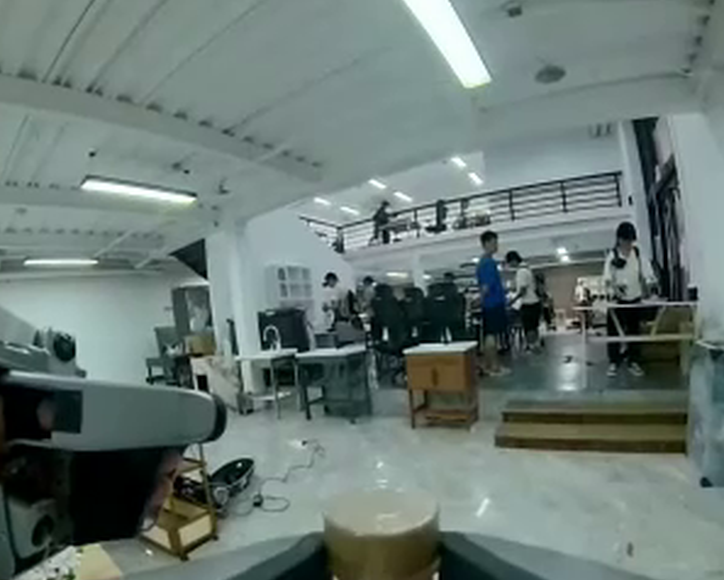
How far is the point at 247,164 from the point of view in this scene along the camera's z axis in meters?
3.405

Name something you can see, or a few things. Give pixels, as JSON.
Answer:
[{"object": "tan cap", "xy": [376, 542]}]

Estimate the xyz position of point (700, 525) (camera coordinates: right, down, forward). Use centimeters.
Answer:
(157.8, 104.3, 108.2)

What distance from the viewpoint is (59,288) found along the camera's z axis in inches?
194.34

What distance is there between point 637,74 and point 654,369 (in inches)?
108.97

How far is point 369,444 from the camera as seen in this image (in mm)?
2917

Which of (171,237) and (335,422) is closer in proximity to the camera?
(335,422)

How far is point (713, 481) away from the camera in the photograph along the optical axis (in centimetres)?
132.8

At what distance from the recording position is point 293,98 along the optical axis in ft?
9.108

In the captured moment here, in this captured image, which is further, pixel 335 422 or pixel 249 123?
pixel 335 422

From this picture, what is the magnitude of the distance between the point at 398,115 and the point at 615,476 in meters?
3.233

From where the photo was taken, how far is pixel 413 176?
5.763 meters

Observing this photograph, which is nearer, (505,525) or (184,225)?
(505,525)

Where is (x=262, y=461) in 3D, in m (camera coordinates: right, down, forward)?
(-0.843, 1.386, 2.774)

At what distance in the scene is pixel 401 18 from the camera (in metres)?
2.007

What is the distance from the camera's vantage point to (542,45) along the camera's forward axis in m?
2.198

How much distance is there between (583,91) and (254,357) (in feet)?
14.103

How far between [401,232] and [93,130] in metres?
4.285
